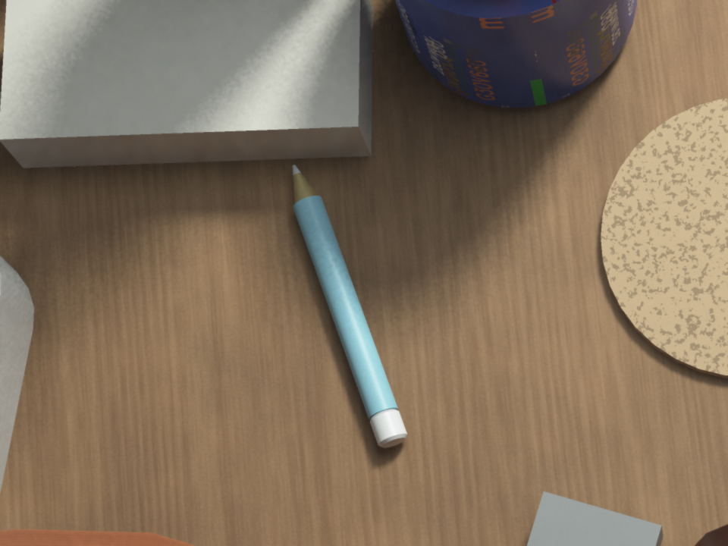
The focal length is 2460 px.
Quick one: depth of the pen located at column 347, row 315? 79.8cm.
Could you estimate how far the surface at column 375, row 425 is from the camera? 78.8cm.
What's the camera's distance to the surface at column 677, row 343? 78.6cm.
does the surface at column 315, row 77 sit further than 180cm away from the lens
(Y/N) N.
